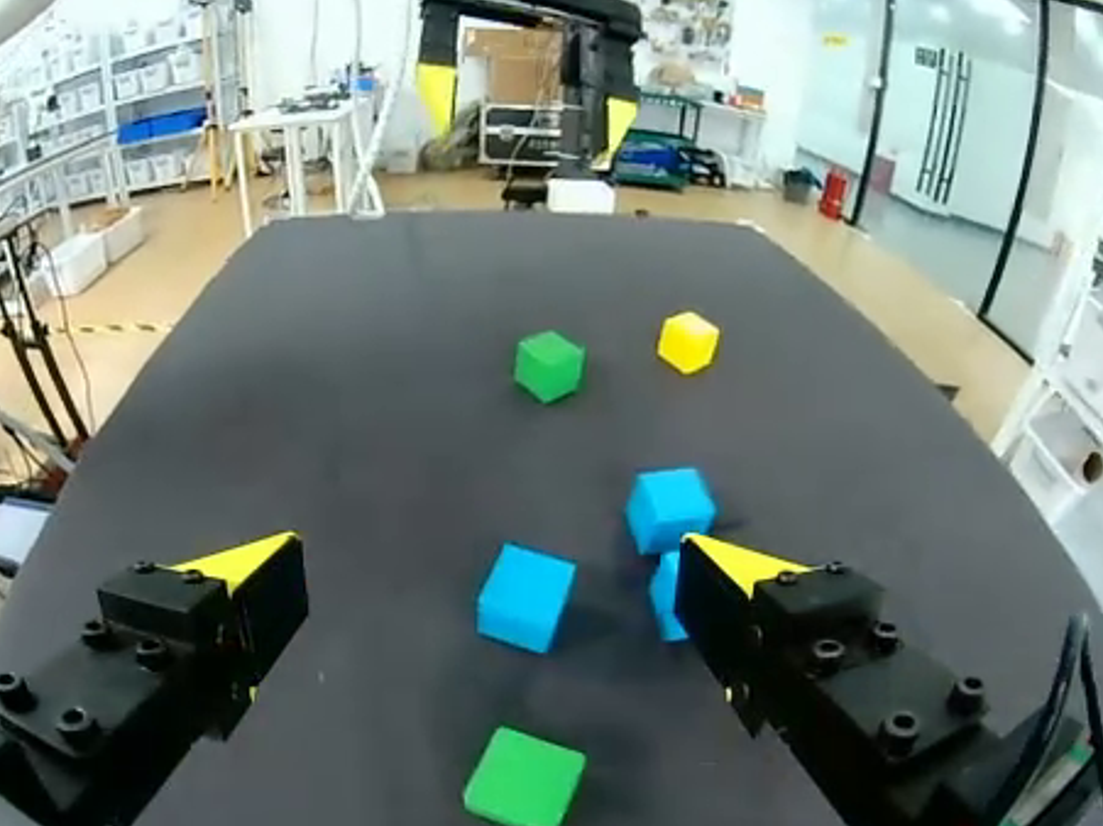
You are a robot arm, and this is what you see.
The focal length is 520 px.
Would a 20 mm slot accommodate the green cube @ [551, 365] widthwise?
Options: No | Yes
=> No
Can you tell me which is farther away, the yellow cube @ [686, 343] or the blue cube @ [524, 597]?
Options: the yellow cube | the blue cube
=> the yellow cube
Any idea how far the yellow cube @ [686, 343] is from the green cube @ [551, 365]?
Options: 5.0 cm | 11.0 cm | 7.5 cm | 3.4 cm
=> 11.0 cm
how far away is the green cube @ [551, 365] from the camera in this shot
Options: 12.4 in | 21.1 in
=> 12.4 in
